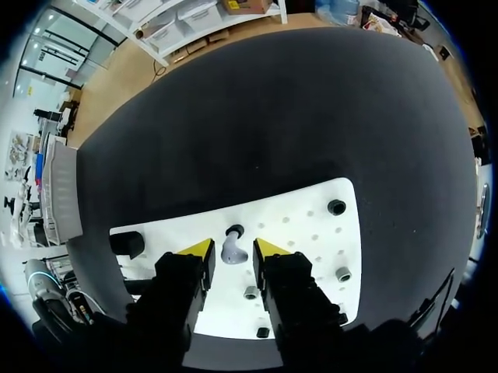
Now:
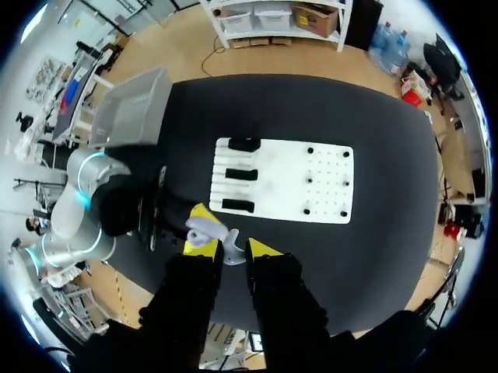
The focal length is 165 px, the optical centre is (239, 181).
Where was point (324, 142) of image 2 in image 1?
[272, 189]
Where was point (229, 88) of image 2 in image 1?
[108, 138]
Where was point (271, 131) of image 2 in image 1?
[159, 200]
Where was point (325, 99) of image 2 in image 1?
[250, 77]
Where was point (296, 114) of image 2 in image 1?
[193, 143]
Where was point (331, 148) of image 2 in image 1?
[293, 202]
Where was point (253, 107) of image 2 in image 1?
[130, 161]
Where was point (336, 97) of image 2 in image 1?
[274, 62]
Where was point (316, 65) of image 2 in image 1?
hidden
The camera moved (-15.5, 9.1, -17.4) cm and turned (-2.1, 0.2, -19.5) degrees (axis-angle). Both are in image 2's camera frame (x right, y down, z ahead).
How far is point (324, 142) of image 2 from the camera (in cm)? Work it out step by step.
Same point in image 1: (272, 189)
Lens distortion: too large to triangulate
Estimated depth ~ 30.5 cm
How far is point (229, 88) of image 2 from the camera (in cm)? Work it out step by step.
Same point in image 1: (108, 138)
Lens distortion: too large to triangulate
Estimated depth ~ 37.1 cm
